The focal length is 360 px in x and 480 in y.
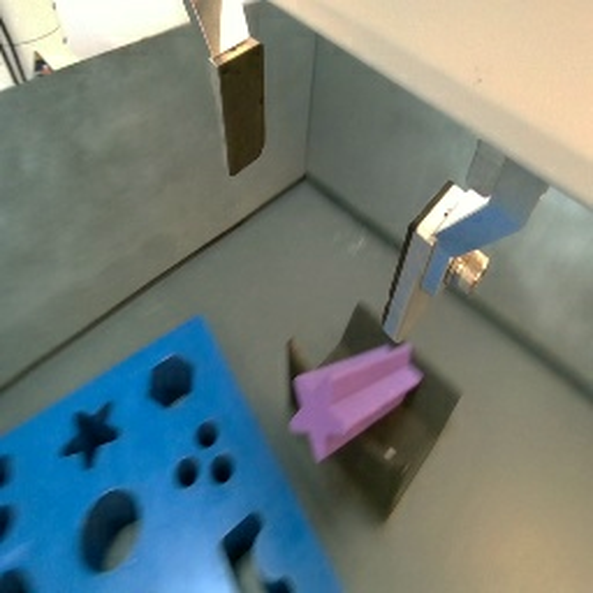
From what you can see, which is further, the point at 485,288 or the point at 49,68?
the point at 49,68

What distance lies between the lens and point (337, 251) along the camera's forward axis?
48.2 centimetres

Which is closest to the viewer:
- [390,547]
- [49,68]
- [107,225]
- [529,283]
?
[390,547]

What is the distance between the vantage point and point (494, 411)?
35.5 cm

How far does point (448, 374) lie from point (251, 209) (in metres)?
0.302

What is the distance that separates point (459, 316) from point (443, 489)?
0.165 meters

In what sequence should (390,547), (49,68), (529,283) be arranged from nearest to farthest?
(390,547) → (529,283) → (49,68)

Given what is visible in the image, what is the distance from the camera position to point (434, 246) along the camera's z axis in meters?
0.104

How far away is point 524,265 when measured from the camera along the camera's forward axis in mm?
398

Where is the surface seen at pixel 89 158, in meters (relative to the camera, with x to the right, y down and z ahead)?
(-0.232, -0.122, 0.417)

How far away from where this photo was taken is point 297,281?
45.5 centimetres

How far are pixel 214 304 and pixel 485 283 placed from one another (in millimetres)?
318

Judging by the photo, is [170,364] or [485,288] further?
[485,288]

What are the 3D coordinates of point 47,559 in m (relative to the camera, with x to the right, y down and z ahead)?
(-0.166, 0.134, 0.246)

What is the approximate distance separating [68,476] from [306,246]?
32.6cm

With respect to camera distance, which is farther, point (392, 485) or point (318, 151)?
point (318, 151)

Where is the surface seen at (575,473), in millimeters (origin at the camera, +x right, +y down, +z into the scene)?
(256, 117, 322)

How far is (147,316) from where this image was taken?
42.8 centimetres

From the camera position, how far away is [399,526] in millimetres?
300

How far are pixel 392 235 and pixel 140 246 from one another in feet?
1.054

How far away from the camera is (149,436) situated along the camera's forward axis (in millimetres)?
293

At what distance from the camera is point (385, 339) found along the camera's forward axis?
1.196 feet
